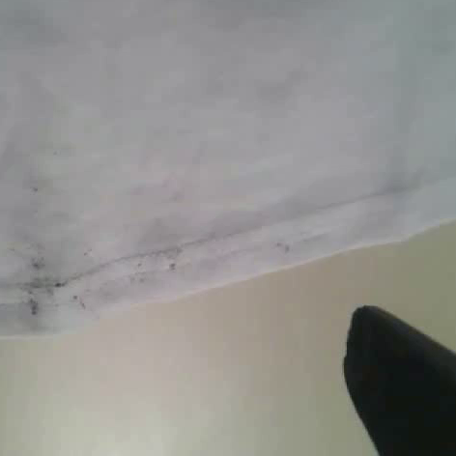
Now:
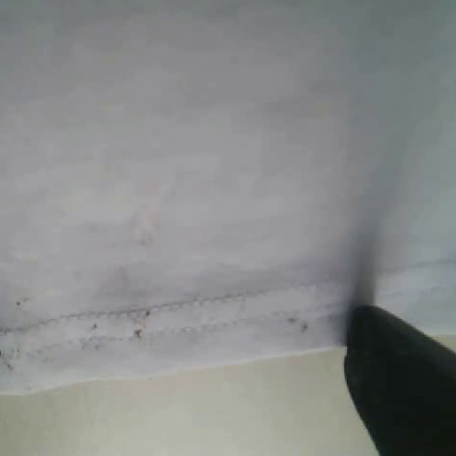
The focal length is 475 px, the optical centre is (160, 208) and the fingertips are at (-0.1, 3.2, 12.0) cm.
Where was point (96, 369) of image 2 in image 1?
[141, 296]
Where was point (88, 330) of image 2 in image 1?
[134, 268]
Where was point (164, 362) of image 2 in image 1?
[190, 285]
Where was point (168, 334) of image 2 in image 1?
[193, 265]
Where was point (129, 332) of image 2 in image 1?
[165, 266]
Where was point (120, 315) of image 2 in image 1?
[158, 254]
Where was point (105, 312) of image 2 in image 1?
[147, 253]
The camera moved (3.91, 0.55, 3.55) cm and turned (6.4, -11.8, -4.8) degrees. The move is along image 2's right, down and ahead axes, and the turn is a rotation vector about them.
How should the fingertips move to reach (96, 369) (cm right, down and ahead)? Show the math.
In image 1: (141, 296)
Lens distortion: small
Without the rotation = (141, 296) rotated by (-6.4, 11.8, 4.8) degrees = (230, 356)
Parallax in x = 230 - 96 = 134 px
Pixels from centre = 230 - 160 = 70 px
Depth = (focal length * move right - pixels from centre * move ahead) / parallax = (475 * 3.91 - 70 * 3.55) / 134 = (1857.25 - 248.5) / 134 = 1608.75 / 134 = 12.0 cm
Right of the camera = (x - centre x) * depth / focal length = (96 - 160) * 12.0 / 475 = -1.6 cm
Down from the camera = (y - centre y) * depth / focal length = (369 - 208) * 12.0 / 475 = 4.1 cm
Offset = (right, down, depth) - fingertips = (-1.6, 4.1, 12.0) - (-0.1, 3.2, 12.0) = (-1.5, 0.9, 0.0) cm
Is that point where the fingertips would close? yes
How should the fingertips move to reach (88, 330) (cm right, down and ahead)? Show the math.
In image 1: (134, 268)
Lens distortion: small
Without the rotation = (134, 268) rotated by (-6.4, 11.8, 4.8) degrees = (225, 326)
Parallax in x = 225 - 88 = 137 px
Pixels from centre = 225 - 160 = 65 px
Depth = (focal length * move right - pixels from centre * move ahead) / parallax = (475 * 3.91 - 65 * 3.55) / 137 = (1857.25 - 230.75) / 137 = 1626.5 / 137 = 11.9 cm
Right of the camera = (x - centre x) * depth / focal length = (88 - 160) * 11.9 / 475 = -1.8 cm
Down from the camera = (y - centre y) * depth / focal length = (330 - 208) * 11.9 / 475 = 3.1 cm
Offset = (right, down, depth) - fingertips = (-1.8, 3.1, 11.9) - (-0.1, 3.2, 12.0) = (-1.7, -0.1, -0.1) cm
Is that point where the fingertips would close? yes
